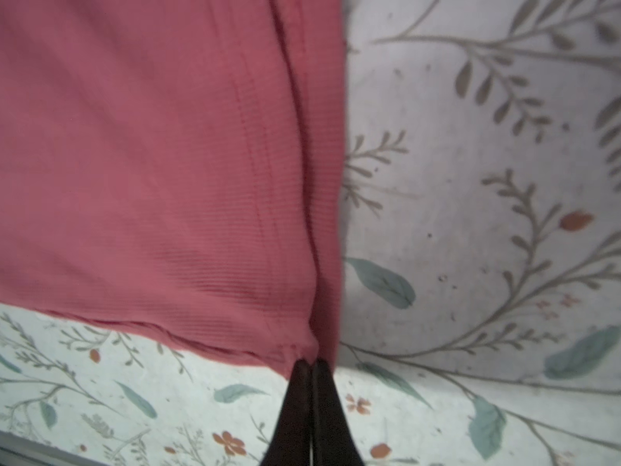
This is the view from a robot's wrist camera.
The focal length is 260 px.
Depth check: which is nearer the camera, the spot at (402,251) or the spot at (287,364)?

the spot at (402,251)

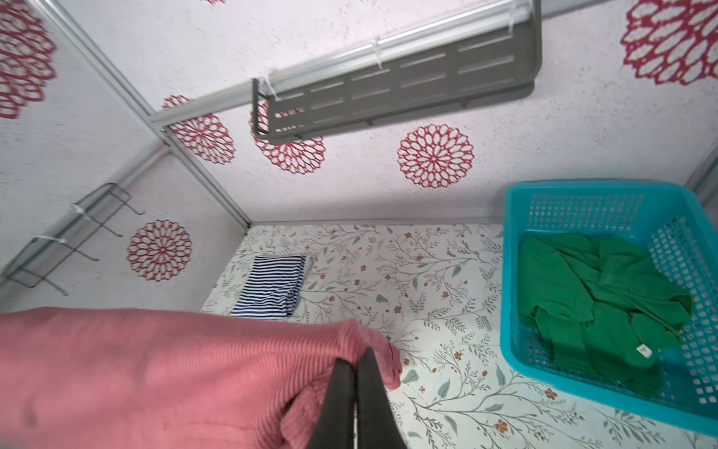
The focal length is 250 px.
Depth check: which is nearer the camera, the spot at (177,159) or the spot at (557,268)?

the spot at (557,268)

